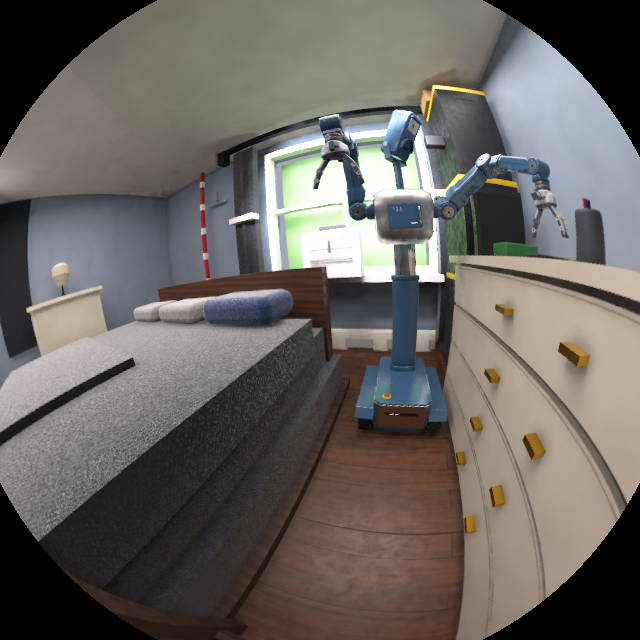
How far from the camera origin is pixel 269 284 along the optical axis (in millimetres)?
1470

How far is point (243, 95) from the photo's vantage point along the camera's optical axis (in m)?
1.039

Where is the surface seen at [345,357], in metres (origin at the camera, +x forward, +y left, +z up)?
(2.216, -0.265, -0.390)

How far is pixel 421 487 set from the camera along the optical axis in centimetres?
72.0

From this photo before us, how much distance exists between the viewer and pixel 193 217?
2.720 meters

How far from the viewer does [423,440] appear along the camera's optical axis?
1.012 m

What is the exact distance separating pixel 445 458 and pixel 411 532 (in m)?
0.465

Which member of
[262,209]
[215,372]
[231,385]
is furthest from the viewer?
[262,209]

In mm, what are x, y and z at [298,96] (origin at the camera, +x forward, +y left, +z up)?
(1181, 192, 1992)

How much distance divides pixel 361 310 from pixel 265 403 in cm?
177.8

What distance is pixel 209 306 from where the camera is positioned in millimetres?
1170

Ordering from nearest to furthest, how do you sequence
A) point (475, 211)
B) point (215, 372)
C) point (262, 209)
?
point (215, 372) < point (475, 211) < point (262, 209)

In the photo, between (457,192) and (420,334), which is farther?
(420,334)

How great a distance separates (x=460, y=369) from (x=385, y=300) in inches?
51.98

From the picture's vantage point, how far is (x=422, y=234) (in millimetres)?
874

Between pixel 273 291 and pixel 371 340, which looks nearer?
pixel 273 291

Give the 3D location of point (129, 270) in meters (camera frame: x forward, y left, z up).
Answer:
(2.369, 2.948, 0.766)

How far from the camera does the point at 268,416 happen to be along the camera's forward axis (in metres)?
0.783

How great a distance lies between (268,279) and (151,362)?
0.951m

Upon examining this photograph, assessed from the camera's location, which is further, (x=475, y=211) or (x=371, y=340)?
(x=371, y=340)

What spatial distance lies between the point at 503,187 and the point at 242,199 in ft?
7.823

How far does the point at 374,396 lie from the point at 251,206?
2.139 meters

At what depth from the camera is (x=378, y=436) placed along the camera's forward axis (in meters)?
1.116
